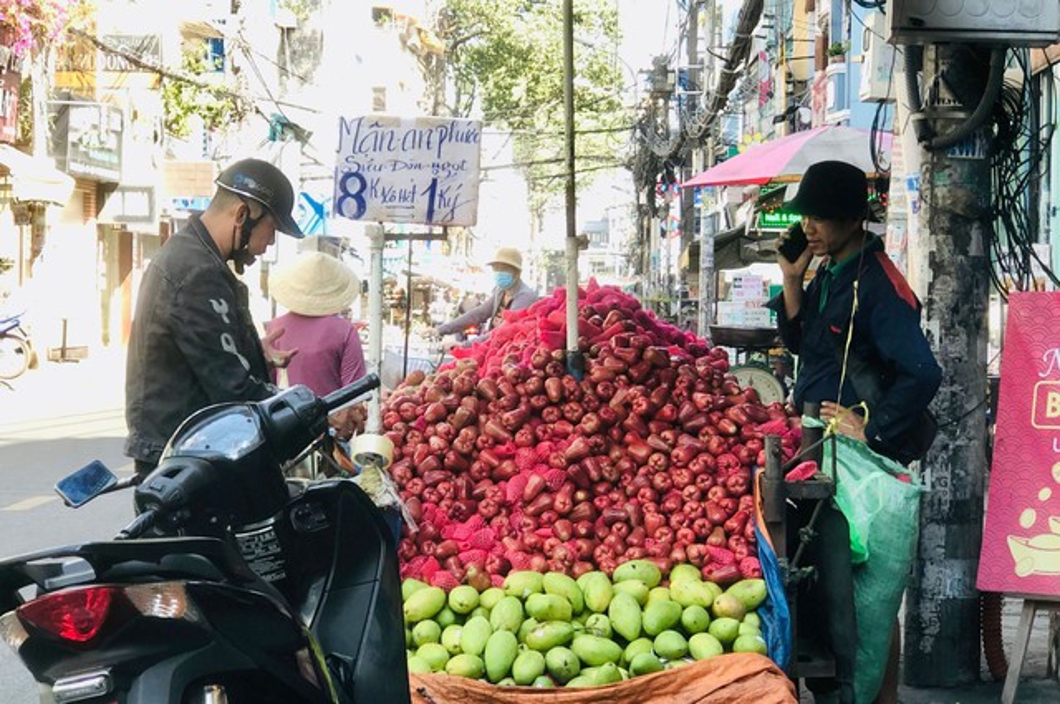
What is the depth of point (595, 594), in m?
4.902
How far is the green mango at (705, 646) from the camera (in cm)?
465.4
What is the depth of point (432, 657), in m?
4.785
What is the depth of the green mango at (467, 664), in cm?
469.9
